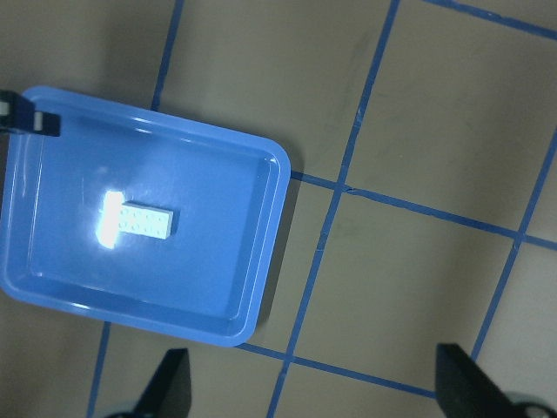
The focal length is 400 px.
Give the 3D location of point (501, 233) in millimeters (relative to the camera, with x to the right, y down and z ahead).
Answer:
(280, 31, 511)

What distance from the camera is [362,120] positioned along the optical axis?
492mm

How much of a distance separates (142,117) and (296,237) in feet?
0.771

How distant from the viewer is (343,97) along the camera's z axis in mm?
488

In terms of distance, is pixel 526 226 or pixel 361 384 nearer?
pixel 526 226

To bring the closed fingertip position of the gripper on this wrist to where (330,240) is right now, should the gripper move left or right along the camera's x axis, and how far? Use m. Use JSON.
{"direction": "right", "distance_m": 0.052}

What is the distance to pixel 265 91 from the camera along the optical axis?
1.606 ft

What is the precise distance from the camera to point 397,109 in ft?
1.602

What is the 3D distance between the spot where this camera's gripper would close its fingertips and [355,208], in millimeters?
364

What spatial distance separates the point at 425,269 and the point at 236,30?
377 millimetres

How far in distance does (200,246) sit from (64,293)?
186mm

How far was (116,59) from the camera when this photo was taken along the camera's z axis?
0.489 meters

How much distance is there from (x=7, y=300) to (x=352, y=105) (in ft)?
1.715

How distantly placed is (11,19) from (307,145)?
389 millimetres

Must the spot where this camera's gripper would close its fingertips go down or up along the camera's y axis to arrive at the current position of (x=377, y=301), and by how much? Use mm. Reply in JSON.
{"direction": "down", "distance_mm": 64}

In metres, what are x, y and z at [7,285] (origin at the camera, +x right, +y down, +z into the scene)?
(-0.344, 0.096, 0.508)

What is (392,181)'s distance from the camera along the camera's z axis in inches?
19.80

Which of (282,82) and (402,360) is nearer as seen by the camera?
(282,82)

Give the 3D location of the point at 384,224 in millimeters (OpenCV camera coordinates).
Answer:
(131, 19, 513)

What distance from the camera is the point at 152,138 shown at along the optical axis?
1.648 ft

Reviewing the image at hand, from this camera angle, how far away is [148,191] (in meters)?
0.514

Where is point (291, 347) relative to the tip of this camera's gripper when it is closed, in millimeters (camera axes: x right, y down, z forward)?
(3, 128, 384)

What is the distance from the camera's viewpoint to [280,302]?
0.534 metres
